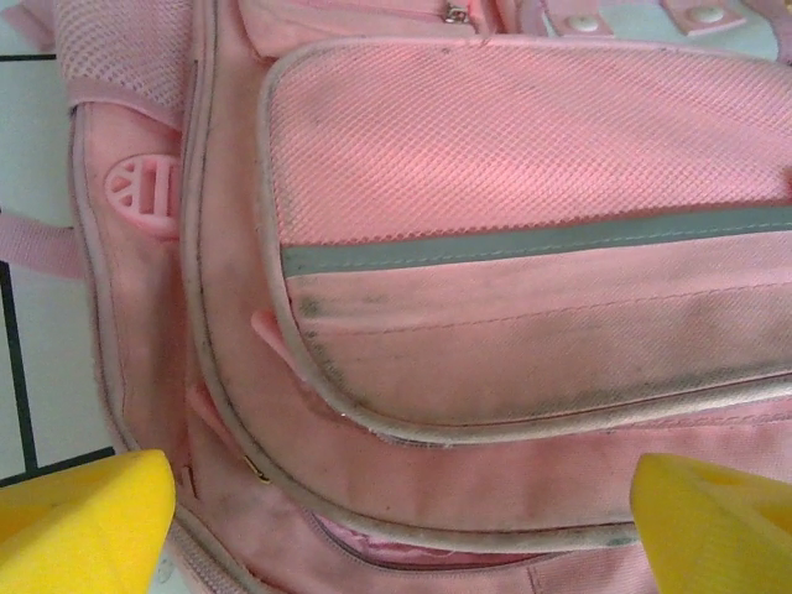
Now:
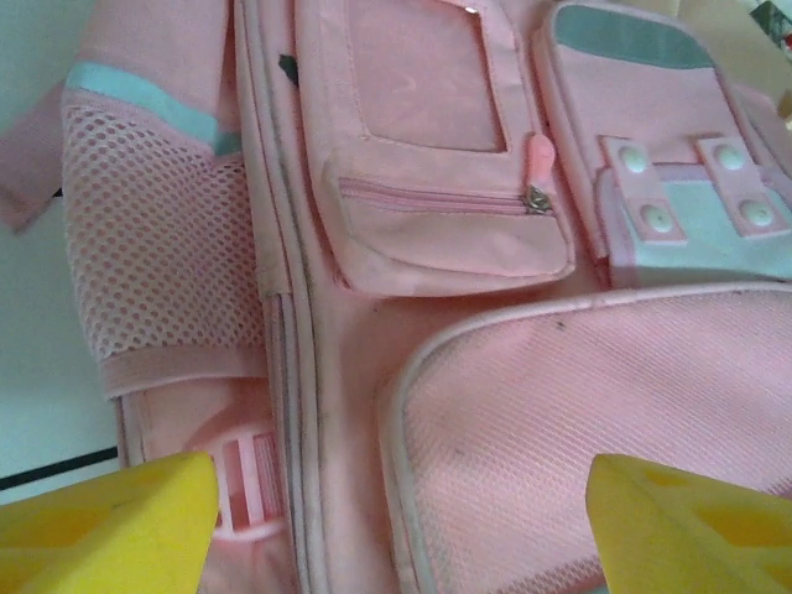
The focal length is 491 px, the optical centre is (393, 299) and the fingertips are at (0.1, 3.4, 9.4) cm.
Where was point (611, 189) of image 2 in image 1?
[535, 8]
